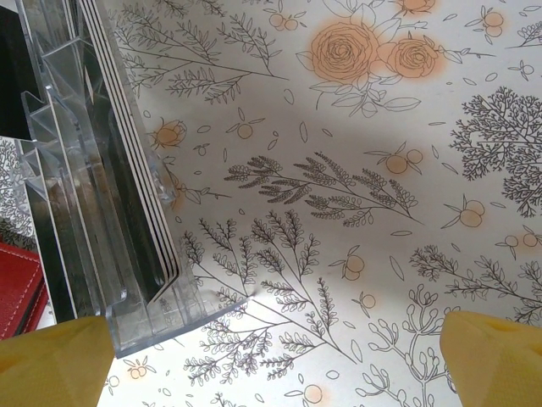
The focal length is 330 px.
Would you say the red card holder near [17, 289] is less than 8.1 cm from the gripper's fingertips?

no

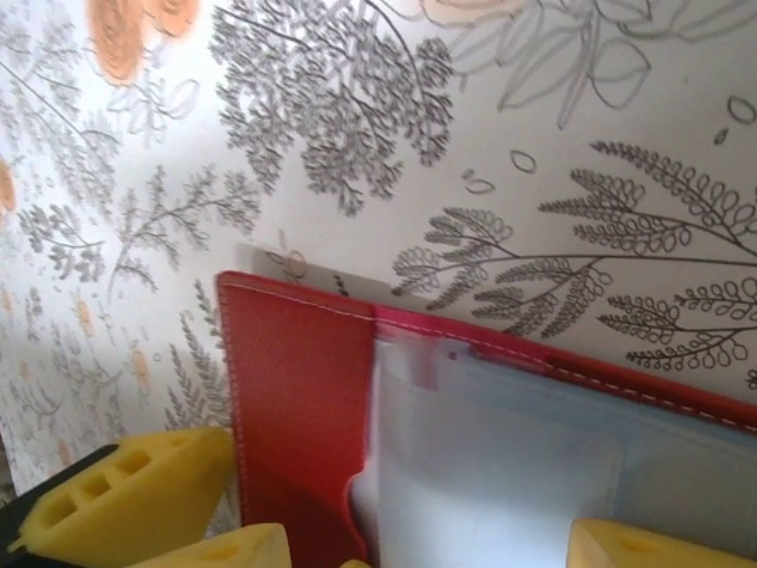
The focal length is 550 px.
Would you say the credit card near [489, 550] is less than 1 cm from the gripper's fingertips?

no

